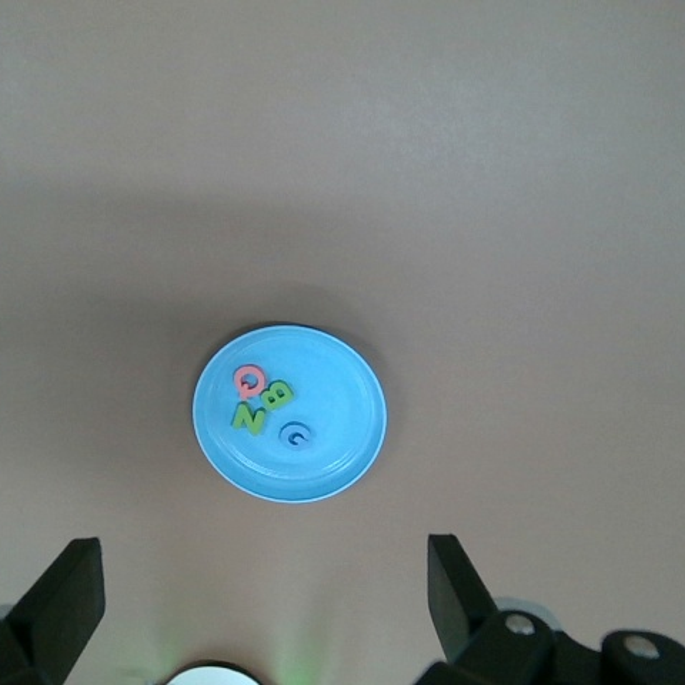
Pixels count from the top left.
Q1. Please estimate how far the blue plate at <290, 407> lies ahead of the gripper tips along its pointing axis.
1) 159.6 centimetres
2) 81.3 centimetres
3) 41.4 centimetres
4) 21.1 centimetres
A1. 3) 41.4 centimetres

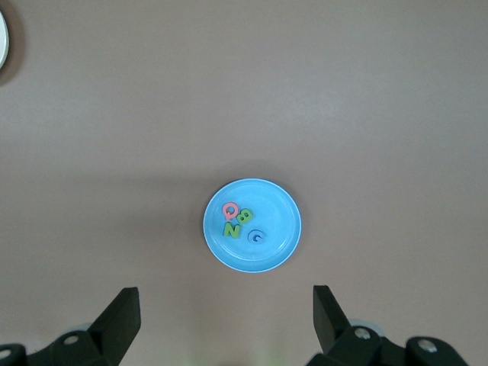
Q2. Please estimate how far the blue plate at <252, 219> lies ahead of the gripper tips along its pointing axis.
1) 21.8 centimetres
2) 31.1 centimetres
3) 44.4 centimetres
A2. 3) 44.4 centimetres

